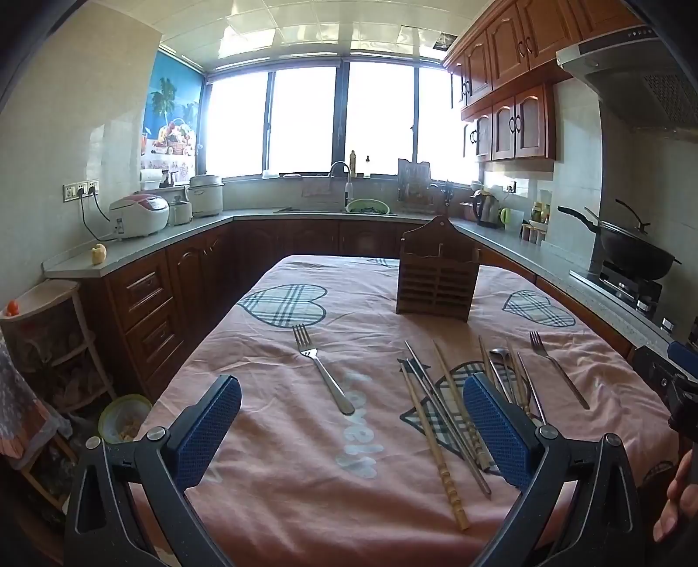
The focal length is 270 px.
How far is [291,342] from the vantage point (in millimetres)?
447

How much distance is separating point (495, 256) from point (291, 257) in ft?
2.884

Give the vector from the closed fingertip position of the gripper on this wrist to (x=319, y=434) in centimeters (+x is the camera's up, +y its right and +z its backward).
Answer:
(-11.7, -3.4, -15.2)

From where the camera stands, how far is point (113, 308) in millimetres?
713

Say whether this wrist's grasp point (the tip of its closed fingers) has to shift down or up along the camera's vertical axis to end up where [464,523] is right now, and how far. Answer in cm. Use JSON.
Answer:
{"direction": "down", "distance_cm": 16.3}

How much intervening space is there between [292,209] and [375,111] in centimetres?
128.4

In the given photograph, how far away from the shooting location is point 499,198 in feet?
6.716

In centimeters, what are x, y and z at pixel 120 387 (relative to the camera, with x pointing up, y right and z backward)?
(-38.9, -99.2, -84.9)

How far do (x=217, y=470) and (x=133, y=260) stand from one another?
967mm

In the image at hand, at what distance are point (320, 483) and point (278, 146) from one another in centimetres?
274.4

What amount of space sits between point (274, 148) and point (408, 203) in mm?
1378

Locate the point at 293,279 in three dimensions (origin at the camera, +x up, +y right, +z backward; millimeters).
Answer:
(44, -147, -711)

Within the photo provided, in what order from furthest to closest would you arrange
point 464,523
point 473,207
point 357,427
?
point 473,207 > point 357,427 > point 464,523

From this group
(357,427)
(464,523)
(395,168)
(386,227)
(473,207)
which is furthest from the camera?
(395,168)

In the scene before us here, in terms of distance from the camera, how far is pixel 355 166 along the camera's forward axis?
2349 mm

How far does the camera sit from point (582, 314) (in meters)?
0.558

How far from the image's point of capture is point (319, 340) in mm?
459

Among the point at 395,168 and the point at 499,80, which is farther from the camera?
the point at 395,168

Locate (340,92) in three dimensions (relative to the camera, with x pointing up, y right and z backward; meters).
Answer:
(1.956, -0.096, -2.164)

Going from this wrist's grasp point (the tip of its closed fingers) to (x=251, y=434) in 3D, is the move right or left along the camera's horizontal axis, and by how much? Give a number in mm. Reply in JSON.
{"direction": "left", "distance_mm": 111}

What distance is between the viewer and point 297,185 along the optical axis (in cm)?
238.3

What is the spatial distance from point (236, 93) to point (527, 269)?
2.827 metres

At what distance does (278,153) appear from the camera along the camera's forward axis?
2371 millimetres

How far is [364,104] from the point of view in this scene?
2.253 meters

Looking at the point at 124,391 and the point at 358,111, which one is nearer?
the point at 124,391

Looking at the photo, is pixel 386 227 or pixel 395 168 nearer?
pixel 386 227

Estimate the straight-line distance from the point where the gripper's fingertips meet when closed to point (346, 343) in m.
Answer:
0.323
